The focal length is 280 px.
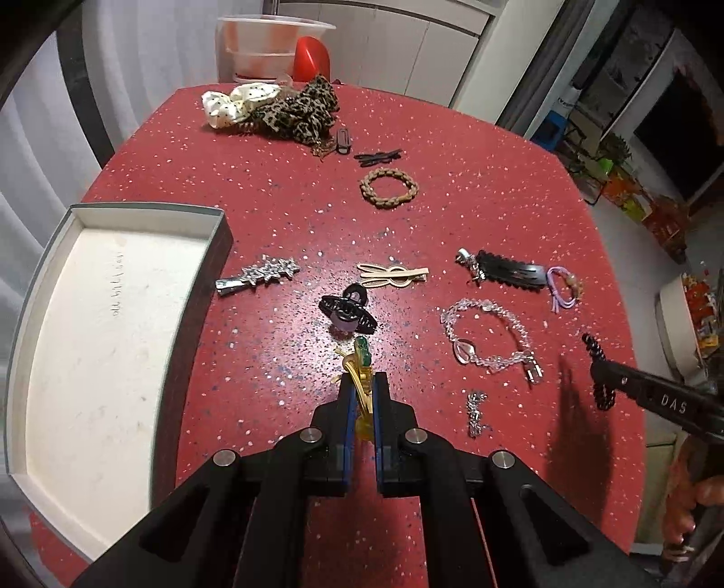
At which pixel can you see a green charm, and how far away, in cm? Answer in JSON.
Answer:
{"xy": [363, 361], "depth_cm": 12.8}

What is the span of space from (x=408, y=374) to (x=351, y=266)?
0.302 feet

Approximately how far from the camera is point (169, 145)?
24.0 cm

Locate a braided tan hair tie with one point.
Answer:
(389, 188)

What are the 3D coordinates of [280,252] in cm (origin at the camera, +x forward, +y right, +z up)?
(20.7, -6.5, 4.4)

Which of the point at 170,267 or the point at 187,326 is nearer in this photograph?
the point at 187,326

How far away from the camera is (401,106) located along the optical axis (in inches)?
13.79

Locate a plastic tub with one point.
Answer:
(267, 45)

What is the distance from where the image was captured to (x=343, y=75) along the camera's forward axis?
3.959ft

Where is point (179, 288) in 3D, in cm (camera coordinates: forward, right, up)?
(17.6, -13.9, 1.5)

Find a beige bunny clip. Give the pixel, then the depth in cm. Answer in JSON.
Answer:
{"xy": [392, 276], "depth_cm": 21.3}

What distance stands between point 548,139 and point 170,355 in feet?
7.04

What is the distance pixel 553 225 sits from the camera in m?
0.30

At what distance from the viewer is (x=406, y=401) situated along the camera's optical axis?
180 millimetres

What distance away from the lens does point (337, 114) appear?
1.010ft

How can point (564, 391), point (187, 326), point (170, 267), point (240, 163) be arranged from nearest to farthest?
1. point (187, 326)
2. point (170, 267)
3. point (564, 391)
4. point (240, 163)

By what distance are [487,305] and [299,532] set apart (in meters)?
0.21

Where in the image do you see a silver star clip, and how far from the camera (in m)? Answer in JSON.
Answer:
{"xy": [258, 276], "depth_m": 0.186}

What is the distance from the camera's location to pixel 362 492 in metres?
0.15

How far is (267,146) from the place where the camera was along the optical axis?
0.26 metres

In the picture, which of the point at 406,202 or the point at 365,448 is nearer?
the point at 365,448

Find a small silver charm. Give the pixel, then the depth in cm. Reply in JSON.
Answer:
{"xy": [475, 414], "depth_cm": 18.3}

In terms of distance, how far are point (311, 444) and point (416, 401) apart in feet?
0.40
